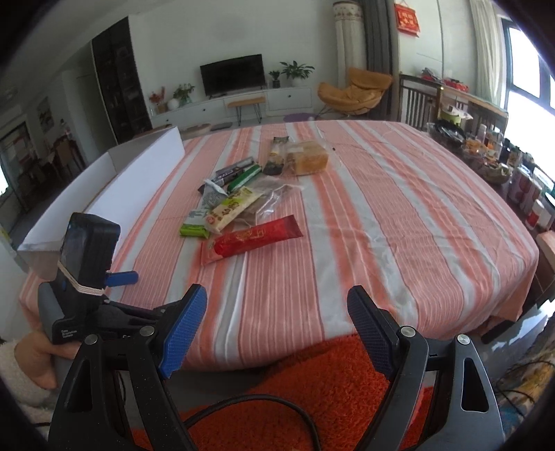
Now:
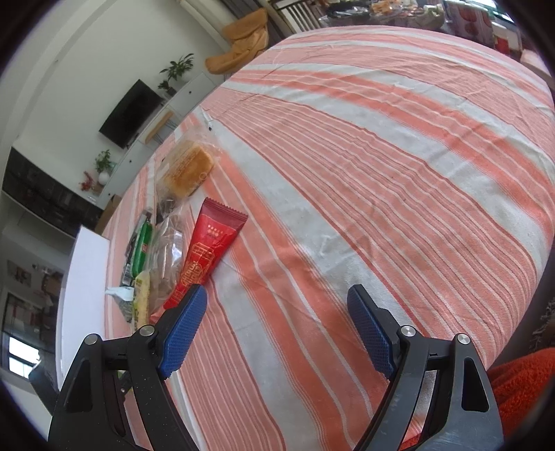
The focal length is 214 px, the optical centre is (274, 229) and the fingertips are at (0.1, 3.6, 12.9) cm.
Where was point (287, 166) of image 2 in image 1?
[371, 199]
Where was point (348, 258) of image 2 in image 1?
[385, 247]
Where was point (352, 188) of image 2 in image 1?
[397, 226]
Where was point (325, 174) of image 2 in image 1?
[388, 214]
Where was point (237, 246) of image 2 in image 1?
[330, 215]
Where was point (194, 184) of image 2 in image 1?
[308, 172]
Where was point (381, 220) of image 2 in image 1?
[404, 242]
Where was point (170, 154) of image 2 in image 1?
[304, 143]
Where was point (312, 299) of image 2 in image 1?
[364, 254]
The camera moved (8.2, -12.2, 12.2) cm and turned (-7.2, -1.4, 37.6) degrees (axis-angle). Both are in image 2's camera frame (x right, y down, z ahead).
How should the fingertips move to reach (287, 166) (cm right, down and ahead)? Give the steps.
In image 1: (371, 199)
Lens distortion: too large to triangulate
Depth ≈ 19.7 cm
Right of the camera ≈ 1.2 cm
Down from the camera ≈ -6.0 cm
From the fingertips = (right, down, depth) - fingertips = (1.2, -6.0, 19.7) - (0.1, 3.6, 12.9) = (1.1, -9.6, 6.8) cm
Would the fingertips close on that exact spot? no
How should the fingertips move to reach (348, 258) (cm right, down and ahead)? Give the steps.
In image 1: (385, 247)
Lens distortion: too large to triangulate
Depth ≈ 12.8 cm
Right of the camera ≈ 4.6 cm
Down from the camera ≈ 1.9 cm
From the fingertips = (right, down, depth) - fingertips = (4.6, 1.9, 12.8) - (0.1, 3.6, 12.9) = (4.5, -1.7, -0.1) cm
Would the fingertips close on that exact spot? maybe
